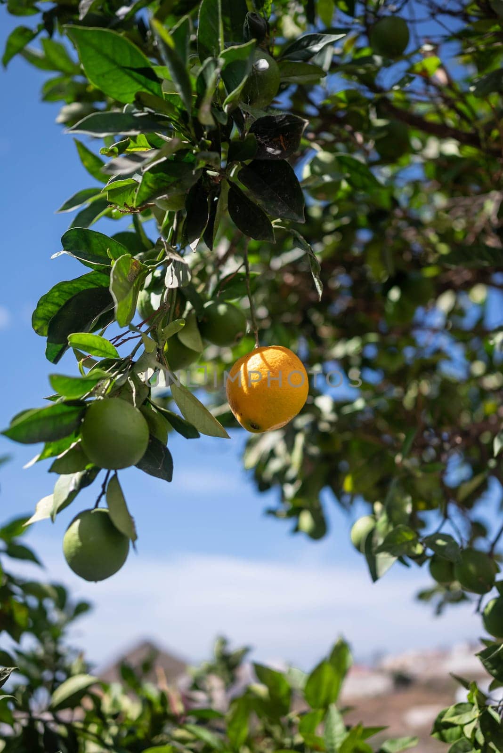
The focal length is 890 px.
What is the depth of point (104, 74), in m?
0.750
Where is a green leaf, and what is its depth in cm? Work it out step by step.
Position in the image: (120, 124)
Opposite edges: (68, 129), (170, 122)
Apparent size = sqrt((170 - 68)**2 + (129 - 122)**2) = 102 px
True size ~ 8.6 cm
Distance = focal length * true size / apparent size = 890 * 8.6 / 102 = 75.0 cm
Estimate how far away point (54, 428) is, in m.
0.694
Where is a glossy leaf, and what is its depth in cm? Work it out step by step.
Position in the image: (114, 63)
Opposite edges: (67, 26), (159, 96)
Apparent size = sqrt((159 - 67)**2 + (96 - 26)**2) = 116 px
True size ~ 9.8 cm
Distance = focal length * true size / apparent size = 890 * 9.8 / 116 = 75.2 cm
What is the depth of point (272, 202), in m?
0.785
